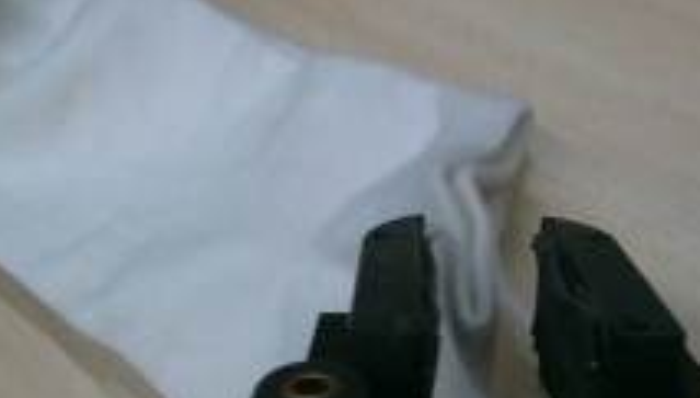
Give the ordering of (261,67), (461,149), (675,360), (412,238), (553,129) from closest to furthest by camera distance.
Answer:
(675,360)
(412,238)
(461,149)
(553,129)
(261,67)

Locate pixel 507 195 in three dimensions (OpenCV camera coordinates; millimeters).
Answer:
(29, -1, 129)

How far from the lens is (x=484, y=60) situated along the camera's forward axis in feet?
0.527

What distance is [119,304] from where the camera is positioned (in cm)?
14.1

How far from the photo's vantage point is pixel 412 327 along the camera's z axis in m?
0.073

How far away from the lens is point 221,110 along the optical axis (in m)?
0.167

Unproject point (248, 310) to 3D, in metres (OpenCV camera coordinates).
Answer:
(-0.018, 0.020, 0.129)

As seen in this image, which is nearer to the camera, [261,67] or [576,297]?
[576,297]

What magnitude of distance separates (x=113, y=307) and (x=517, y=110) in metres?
0.085

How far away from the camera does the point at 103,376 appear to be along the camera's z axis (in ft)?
0.504

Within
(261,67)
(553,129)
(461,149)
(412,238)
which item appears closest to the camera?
(412,238)

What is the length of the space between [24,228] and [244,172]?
0.054 metres

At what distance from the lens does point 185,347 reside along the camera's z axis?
12.9cm

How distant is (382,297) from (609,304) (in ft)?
0.079

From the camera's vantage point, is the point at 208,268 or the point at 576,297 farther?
the point at 208,268

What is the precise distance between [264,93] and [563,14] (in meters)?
0.070

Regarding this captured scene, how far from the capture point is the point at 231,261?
0.137 meters

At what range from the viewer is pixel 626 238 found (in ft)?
0.433

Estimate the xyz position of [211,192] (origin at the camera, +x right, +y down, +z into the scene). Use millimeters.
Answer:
(-28, -1, 154)

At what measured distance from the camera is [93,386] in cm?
15.4

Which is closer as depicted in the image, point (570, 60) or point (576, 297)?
point (576, 297)

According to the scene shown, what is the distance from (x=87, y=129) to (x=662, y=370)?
14.4 cm

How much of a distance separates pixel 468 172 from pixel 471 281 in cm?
2.1
